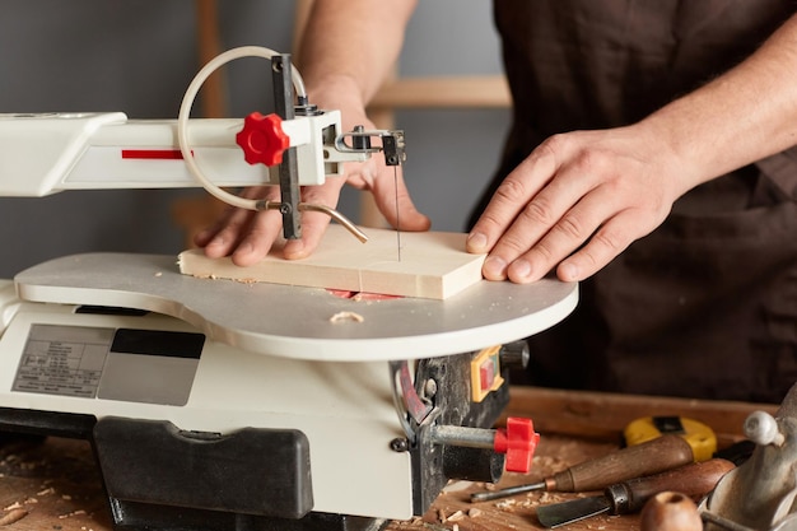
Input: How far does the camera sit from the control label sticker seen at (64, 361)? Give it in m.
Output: 1.269 m.
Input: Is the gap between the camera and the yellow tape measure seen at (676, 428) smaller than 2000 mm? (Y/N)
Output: Y.
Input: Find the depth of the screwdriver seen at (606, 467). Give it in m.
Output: 1.272 m.
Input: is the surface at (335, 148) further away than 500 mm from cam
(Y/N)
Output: Y.
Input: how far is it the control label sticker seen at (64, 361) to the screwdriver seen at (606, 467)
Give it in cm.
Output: 44.3 cm.
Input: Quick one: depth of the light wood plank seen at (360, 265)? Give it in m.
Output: 1.218 m.
